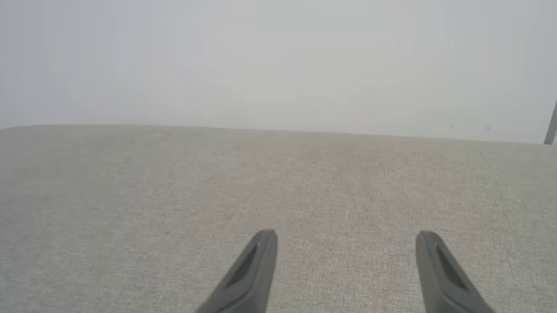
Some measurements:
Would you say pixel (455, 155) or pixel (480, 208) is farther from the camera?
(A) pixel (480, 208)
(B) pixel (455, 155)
B

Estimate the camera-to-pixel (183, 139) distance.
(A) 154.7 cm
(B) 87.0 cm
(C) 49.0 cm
C

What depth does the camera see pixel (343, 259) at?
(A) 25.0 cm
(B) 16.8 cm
A

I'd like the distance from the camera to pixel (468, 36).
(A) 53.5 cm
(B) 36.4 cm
A

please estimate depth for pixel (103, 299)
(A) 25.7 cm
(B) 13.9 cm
A

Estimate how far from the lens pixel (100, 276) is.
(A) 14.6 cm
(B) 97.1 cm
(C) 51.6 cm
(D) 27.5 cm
D

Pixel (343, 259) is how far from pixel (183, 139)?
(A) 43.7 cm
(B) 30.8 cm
B

